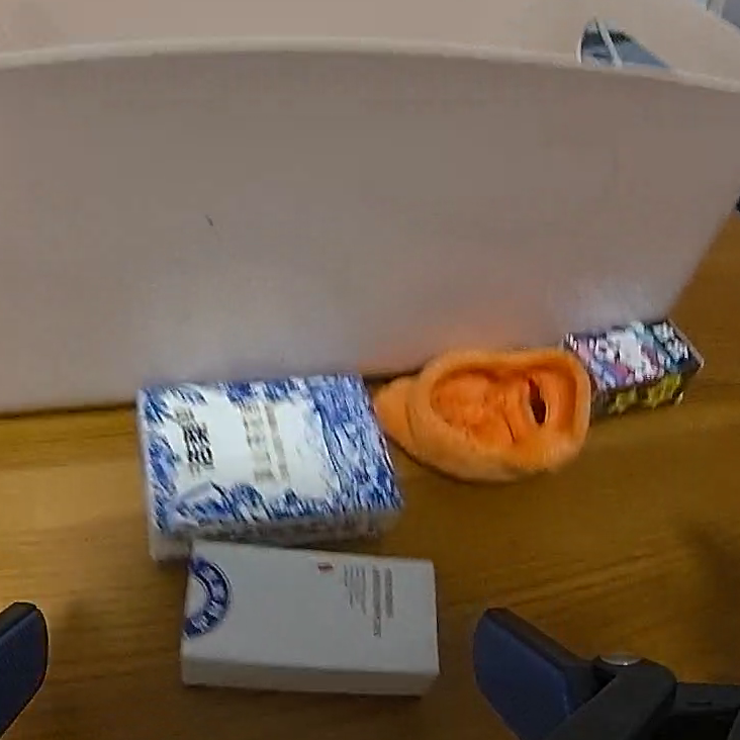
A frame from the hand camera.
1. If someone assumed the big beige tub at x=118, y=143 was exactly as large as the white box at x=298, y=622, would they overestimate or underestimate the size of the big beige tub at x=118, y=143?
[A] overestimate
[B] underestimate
[B] underestimate
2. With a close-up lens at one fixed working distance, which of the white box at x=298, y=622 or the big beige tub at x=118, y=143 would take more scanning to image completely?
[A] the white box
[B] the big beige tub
[B] the big beige tub
